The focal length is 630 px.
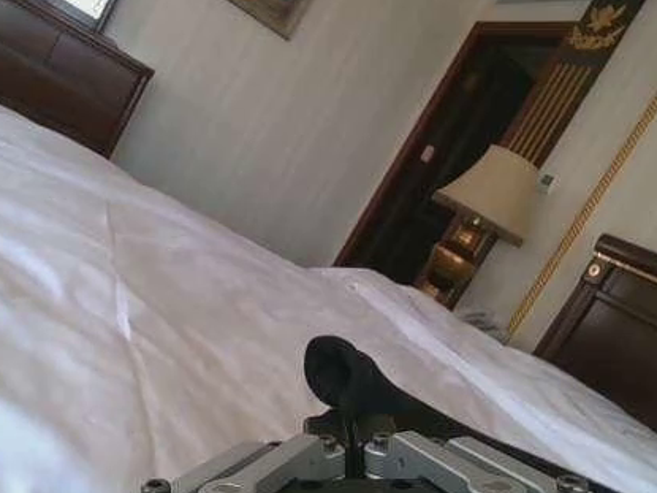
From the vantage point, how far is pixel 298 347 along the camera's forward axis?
0.851 metres

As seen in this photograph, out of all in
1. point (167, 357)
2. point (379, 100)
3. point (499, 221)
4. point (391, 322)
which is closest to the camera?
point (167, 357)

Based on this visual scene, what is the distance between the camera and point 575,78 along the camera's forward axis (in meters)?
2.931

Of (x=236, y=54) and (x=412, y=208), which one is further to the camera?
(x=412, y=208)

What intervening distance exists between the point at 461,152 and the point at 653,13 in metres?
1.290

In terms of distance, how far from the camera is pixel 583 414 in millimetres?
1216

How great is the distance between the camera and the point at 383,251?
12.900 ft

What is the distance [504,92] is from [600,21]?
31.87 inches

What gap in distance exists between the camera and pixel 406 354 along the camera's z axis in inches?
47.15

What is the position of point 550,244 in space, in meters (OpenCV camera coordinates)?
(0.929, -0.004, 2.648)

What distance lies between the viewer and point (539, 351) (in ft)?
7.821

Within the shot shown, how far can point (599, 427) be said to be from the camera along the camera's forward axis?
1177mm

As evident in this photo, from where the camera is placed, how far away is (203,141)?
347.1 cm

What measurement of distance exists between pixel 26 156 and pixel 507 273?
7.152 ft

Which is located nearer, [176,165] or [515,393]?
[515,393]

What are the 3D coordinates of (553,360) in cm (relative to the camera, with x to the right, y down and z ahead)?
(84.2, 42.9, 233.8)

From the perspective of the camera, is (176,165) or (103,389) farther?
(176,165)

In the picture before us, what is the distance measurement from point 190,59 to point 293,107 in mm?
631

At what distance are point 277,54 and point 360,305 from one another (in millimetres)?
2340

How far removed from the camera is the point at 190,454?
1.382 ft

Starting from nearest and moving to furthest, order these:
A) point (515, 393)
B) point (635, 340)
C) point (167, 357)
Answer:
point (167, 357) → point (515, 393) → point (635, 340)

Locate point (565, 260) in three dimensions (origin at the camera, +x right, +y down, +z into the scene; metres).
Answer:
(0.959, 0.060, 2.547)

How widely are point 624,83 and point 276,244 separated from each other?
204.8 cm
